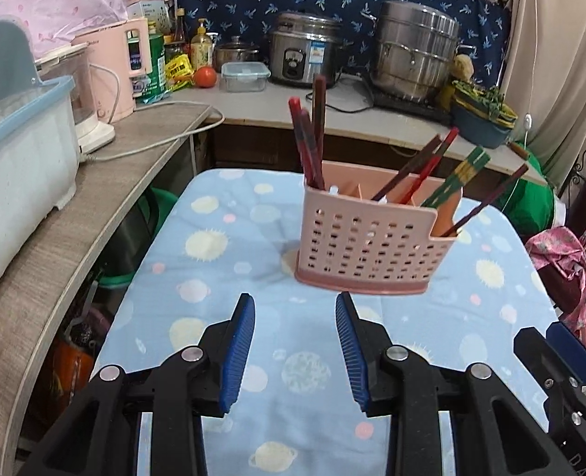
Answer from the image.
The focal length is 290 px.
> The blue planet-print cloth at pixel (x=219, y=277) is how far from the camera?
The blue planet-print cloth at pixel (x=219, y=277) sits 0.363 m from the camera.
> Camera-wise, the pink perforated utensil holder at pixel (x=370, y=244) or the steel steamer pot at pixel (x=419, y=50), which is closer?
In the depth comparison of the pink perforated utensil holder at pixel (x=370, y=244) and the steel steamer pot at pixel (x=419, y=50), the closer one is the pink perforated utensil holder.
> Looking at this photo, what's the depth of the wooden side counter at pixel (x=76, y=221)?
The depth at the wooden side counter at pixel (x=76, y=221) is 0.316 m.
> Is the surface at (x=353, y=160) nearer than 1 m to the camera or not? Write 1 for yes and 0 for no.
1
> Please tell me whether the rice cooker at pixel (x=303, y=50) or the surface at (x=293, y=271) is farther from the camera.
Seen from the camera, of the rice cooker at pixel (x=303, y=50) and the surface at (x=293, y=271) the further one is the rice cooker at pixel (x=303, y=50).
